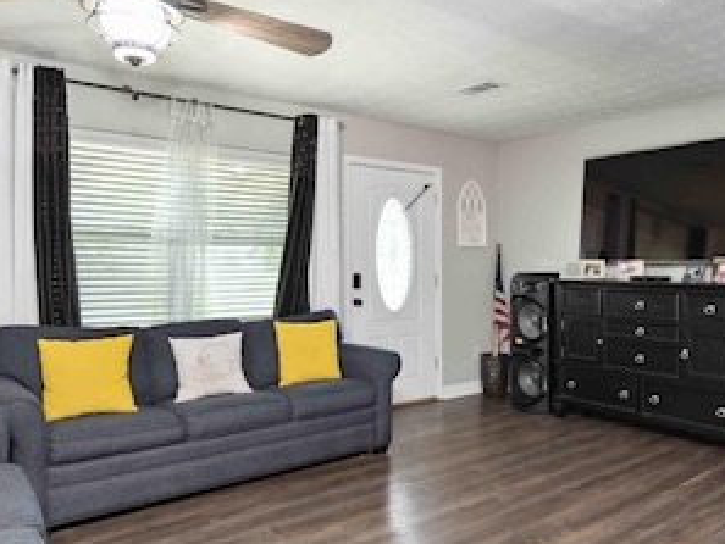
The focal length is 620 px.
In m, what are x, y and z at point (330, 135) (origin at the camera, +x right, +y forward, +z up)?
(-0.21, 4.94, 1.07)

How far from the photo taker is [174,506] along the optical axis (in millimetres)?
3367

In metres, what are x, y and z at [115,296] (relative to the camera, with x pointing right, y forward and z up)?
(-1.53, 4.22, -0.16)

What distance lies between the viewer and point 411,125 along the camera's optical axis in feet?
17.8

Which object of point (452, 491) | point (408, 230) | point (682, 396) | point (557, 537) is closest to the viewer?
point (557, 537)

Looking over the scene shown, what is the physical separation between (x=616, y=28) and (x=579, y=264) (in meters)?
2.62

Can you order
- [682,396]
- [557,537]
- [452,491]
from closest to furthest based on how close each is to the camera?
[557,537]
[452,491]
[682,396]

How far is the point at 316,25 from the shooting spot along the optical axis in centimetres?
320

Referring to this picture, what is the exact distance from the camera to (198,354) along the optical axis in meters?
3.92

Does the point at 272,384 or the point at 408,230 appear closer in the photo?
the point at 272,384

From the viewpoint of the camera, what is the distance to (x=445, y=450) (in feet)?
13.5

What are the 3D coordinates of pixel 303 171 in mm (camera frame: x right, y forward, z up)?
(-400, 4777, 754)

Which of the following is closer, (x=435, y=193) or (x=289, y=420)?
(x=289, y=420)

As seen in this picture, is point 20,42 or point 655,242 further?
point 655,242

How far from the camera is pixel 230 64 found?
3922mm

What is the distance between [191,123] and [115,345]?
1.60 metres

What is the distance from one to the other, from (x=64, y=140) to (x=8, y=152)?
29cm

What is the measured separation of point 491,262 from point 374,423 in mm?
2601

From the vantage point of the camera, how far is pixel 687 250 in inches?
172

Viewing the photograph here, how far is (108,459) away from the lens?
3.22m

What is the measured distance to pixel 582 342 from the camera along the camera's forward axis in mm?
4690

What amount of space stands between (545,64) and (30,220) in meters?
3.15

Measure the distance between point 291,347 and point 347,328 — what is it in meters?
1.05
